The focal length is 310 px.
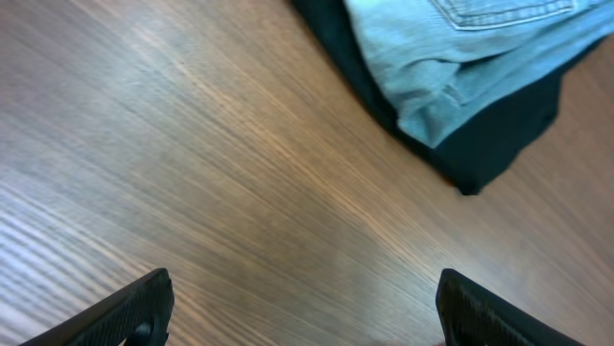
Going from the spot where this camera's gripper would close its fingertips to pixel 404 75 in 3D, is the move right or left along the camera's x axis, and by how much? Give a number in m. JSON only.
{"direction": "right", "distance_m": 0.065}

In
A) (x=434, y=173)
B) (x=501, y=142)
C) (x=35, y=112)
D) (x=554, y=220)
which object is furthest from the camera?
(x=554, y=220)

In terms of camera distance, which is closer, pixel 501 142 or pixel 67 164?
pixel 67 164

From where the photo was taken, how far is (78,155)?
207mm

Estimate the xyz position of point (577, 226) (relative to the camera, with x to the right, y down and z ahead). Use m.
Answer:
(0.306, 0.059, 0.349)

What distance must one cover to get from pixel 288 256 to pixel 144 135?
142 millimetres

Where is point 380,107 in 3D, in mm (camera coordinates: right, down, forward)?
(58, -53, 247)

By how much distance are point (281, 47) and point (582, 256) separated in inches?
16.04

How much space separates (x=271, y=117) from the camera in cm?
24.0

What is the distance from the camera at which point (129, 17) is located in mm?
207

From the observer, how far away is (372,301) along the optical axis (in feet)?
0.932

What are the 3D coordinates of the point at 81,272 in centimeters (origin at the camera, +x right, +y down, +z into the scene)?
(-15.8, 6.9, 21.5)

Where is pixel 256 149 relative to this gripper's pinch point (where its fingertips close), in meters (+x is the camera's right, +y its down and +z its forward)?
(-0.038, -0.052, 0.145)

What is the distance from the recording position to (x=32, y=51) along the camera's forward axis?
194 mm

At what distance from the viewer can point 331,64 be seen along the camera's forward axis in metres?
0.249

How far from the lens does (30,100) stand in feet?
0.645

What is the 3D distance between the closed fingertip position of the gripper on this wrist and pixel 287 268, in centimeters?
16.9

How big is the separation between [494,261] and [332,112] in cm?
23.3

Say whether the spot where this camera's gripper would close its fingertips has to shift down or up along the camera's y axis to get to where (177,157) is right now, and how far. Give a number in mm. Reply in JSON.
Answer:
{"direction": "up", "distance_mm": 46}

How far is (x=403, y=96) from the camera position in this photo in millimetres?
214

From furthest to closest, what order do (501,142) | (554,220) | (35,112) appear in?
(554,220) > (501,142) > (35,112)

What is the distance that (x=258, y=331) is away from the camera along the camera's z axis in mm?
257

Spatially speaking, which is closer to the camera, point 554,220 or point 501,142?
point 501,142

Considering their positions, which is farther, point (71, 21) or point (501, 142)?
point (501, 142)

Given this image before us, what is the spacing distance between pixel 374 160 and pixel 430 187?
0.064 meters

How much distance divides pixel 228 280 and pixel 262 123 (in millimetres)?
125

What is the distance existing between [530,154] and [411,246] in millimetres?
162
